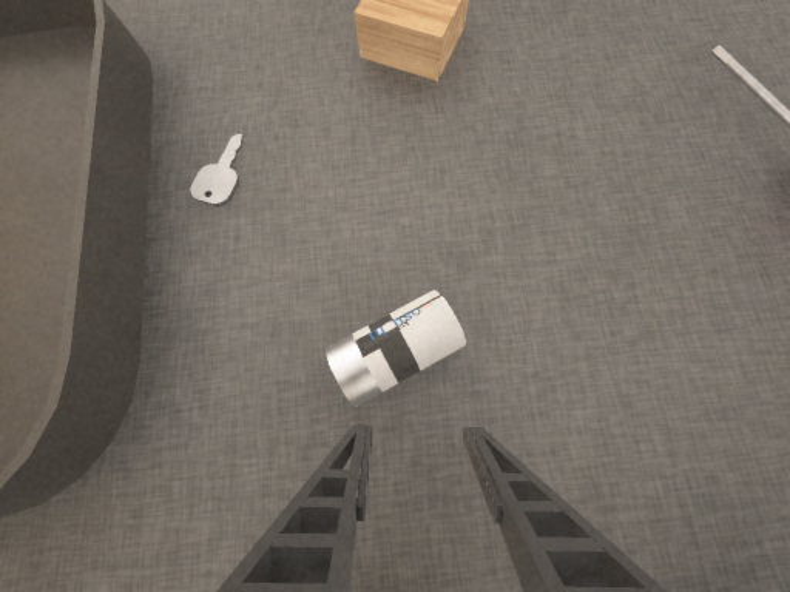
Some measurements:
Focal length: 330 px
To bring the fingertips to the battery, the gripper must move 0.6 cm left, 1.8 cm up and 2.5 cm forward.
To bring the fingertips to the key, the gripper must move 9.7 cm left, 9.0 cm up and 8.7 cm forward.
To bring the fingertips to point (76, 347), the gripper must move 12.3 cm left, 1.8 cm up and 2.7 cm forward.
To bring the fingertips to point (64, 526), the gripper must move 13.9 cm left, 5.6 cm down and 2.7 cm forward.
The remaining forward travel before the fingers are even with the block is 9.3 cm.
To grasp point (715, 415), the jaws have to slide right.
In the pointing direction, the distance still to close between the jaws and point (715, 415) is 3.2 cm.
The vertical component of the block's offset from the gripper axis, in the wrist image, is 16.1 cm up.
